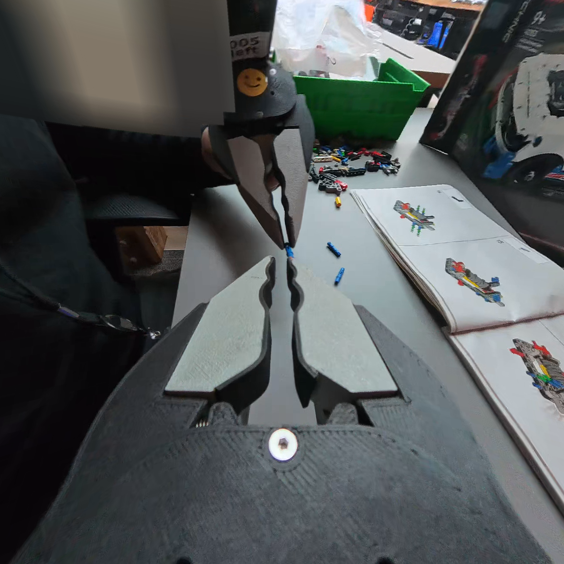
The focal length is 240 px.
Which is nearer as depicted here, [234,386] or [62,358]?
[234,386]

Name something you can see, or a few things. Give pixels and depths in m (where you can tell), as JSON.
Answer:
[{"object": "blue pin", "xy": [289, 252]}, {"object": "green bin", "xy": [357, 107], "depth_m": 0.463}]

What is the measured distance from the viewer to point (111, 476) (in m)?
0.048

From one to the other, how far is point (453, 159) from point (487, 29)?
0.190 metres

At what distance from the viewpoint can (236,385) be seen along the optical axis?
2.61 inches

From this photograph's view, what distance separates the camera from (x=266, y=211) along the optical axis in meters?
0.197

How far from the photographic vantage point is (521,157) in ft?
1.185

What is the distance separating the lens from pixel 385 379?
68 millimetres

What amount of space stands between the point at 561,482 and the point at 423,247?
0.243 metres

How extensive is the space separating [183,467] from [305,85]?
54.6cm

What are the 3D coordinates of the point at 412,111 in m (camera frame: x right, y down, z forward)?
(0.263, -0.344, 0.477)

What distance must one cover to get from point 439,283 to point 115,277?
1.542 ft

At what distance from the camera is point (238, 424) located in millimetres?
58

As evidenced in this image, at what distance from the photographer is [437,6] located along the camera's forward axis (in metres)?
2.115

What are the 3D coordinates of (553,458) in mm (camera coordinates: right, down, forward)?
(211, 137, 184)

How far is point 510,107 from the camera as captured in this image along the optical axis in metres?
0.379

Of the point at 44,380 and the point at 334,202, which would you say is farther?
the point at 334,202

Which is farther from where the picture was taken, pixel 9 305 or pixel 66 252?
pixel 66 252
